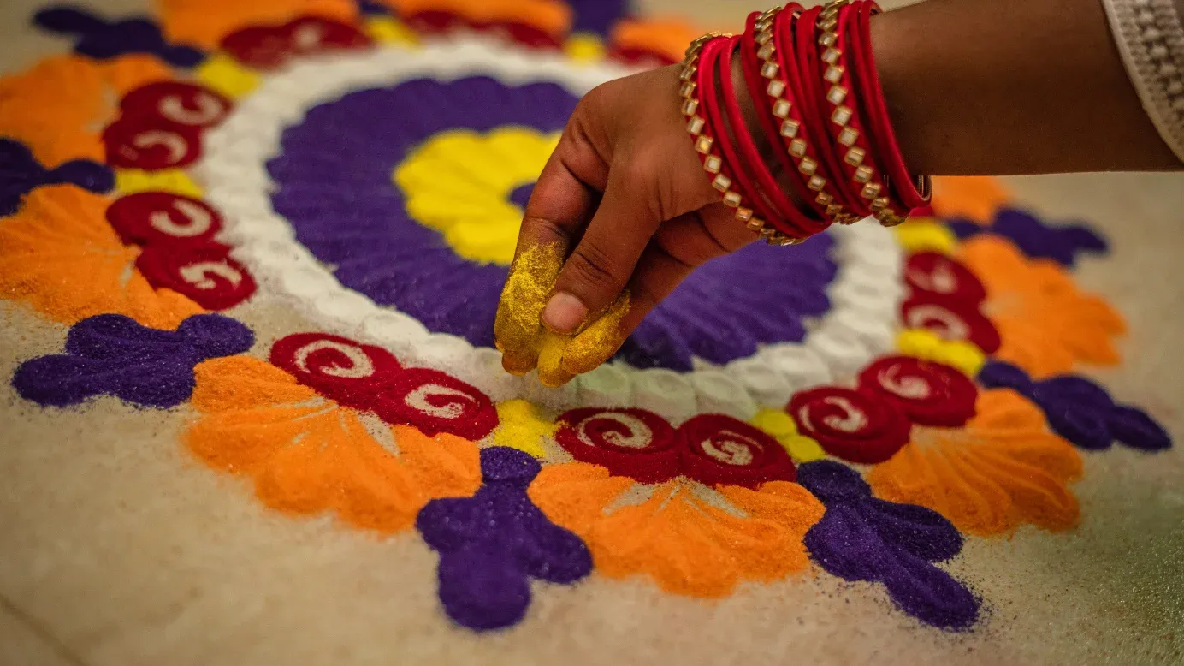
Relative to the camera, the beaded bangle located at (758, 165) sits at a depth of 16.0 inches.
